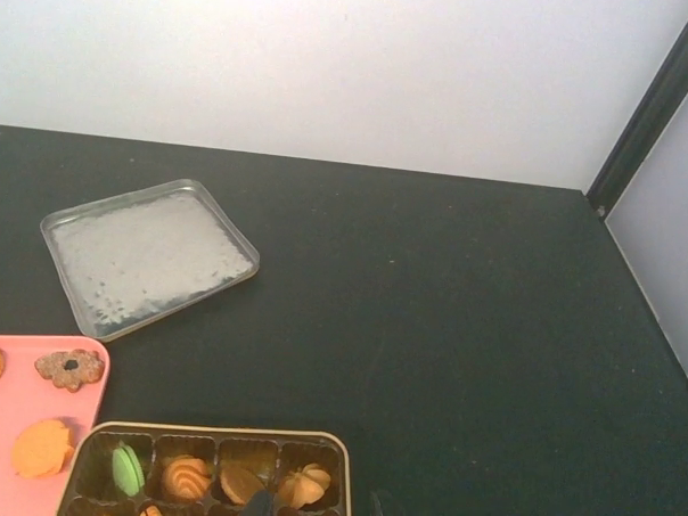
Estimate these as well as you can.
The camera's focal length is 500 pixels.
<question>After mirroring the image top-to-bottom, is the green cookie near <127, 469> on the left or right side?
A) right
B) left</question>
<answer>B</answer>
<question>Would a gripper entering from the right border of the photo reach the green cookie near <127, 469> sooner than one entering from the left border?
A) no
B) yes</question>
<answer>A</answer>
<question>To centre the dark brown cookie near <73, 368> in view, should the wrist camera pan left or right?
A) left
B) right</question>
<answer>A</answer>
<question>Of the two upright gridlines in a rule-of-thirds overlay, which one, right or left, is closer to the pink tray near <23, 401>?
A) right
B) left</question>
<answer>B</answer>
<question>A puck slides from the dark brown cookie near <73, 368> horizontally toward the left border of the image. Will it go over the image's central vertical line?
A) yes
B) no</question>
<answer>B</answer>
